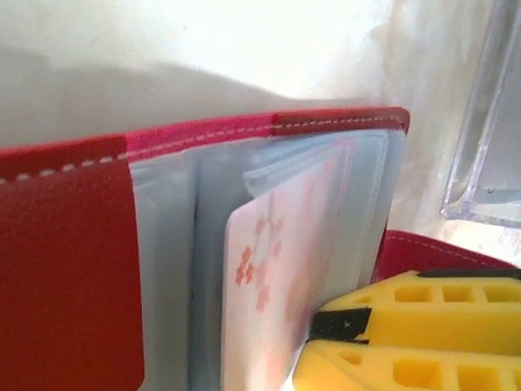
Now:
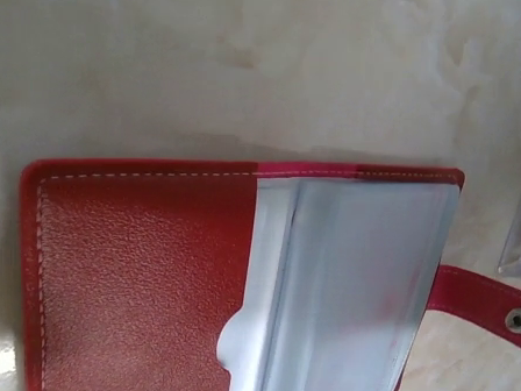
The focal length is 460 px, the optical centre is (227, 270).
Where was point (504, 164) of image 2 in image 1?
[444, 85]
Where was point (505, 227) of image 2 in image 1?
[447, 161]
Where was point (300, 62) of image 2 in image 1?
out of view
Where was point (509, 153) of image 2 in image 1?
[450, 68]
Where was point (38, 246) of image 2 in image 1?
out of view
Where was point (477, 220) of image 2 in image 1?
[418, 161]
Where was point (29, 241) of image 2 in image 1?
out of view
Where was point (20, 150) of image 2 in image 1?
out of view
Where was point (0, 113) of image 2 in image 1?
out of view
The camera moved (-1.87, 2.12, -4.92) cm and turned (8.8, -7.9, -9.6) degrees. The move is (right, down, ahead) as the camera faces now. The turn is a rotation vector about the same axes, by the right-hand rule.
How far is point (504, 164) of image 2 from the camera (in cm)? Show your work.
In image 1: (444, 85)
Lens distortion: small
With the camera's turn undone = (444, 85) rotated by (-8.8, 7.9, 9.6) degrees = (539, 196)
Shift in x = 539 - 504 = 35 px
Pixels from centre = 539 - 227 = 312 px
Depth = (focal length * move right - pixels from centre * move ahead) / shift = (460 * (-1.87) - 312 * (-4.92)) / 35 = (-860.2 - (-1535.04)) / 35 = 674.84 / 35 = 19.3 cm
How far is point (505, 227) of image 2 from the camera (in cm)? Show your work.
In image 1: (447, 161)
Lens distortion: small
With the camera's turn undone = (447, 161) rotated by (-8.8, 7.9, 9.6) degrees = (536, 273)
Shift in y = 273 - 227 = 46 px
Pixels from centre = 273 - 270 = 3 px
Depth = (focal length * move down - pixels from centre * move ahead) / shift = (460 * 2.12 - 3 * (-4.92)) / 46 = (975.2 - (-14.76)) / 46 = 989.96 / 46 = 21.5 cm
